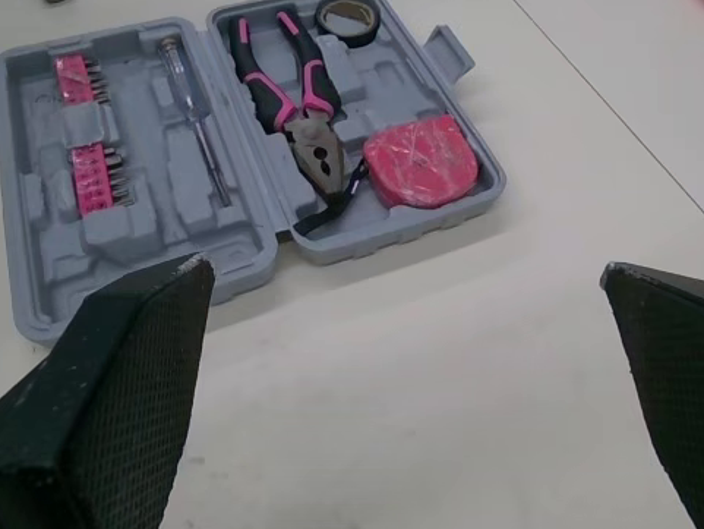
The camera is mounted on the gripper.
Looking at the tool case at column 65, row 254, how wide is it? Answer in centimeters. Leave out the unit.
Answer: 25.1
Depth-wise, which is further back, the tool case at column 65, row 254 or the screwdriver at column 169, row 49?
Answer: screwdriver
